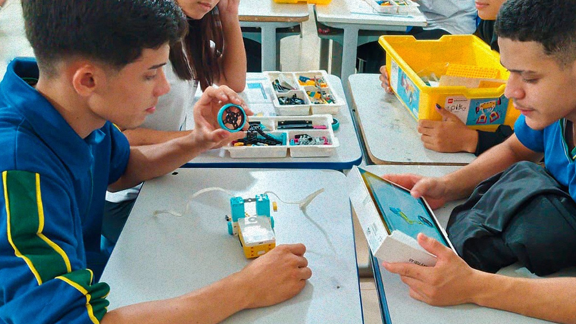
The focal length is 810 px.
Q1. How wide is the robot model on desk from the gripper's point of view?
Options: 0.08m | 0.05m
A1. 0.08m

Q2. How far into the scene is the white cable, counting from the camera?
Options: 1.55m | 0.78m | 0.20m | 0.39m
A2. 1.55m

Q3. How long do you think the white cable is?
Options: 0.32m | 0.57m
A3. 0.32m

Q4. Can you tell how far the robot model on desk is from the camera?
Options: 0.91m | 1.44m | 2.27m
A4. 1.44m

Q5. Say how far the robot model on desk seen at [253, 224] is from the white cable seen at [230, 193].
Options: 0.23m | 0.13m
A5. 0.13m

